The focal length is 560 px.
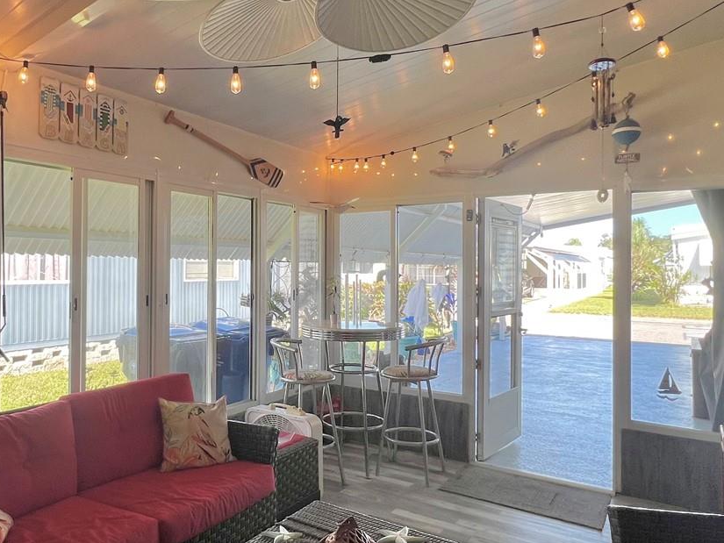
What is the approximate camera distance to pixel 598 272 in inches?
195

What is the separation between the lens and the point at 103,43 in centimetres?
269

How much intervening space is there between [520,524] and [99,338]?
9.35 ft

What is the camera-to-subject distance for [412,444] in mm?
5049

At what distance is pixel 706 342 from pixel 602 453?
1.51 meters

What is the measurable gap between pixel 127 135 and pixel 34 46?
2.86 ft

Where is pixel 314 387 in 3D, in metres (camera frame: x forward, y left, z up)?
(5.09, 0.48, -1.03)

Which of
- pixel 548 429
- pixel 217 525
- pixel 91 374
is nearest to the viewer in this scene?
pixel 217 525

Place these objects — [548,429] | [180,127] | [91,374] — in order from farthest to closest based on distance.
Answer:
[548,429] → [180,127] → [91,374]

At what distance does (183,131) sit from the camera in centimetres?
382

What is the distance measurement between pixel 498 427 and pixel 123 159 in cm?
378

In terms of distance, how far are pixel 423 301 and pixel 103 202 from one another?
3.05 meters

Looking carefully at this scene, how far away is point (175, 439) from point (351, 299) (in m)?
2.92

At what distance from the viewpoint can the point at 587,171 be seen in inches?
181

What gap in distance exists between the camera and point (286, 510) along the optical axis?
3.30 meters

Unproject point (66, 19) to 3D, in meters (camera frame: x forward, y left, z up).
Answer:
(2.21, 1.30, 1.11)

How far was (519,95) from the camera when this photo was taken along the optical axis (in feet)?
15.4

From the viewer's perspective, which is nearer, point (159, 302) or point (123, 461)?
point (123, 461)

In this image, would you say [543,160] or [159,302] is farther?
[543,160]

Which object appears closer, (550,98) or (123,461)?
(123,461)

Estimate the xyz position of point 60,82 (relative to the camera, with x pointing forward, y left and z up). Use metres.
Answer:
(2.89, 1.72, 1.08)

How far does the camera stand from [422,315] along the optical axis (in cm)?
536

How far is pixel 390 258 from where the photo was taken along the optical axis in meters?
5.41
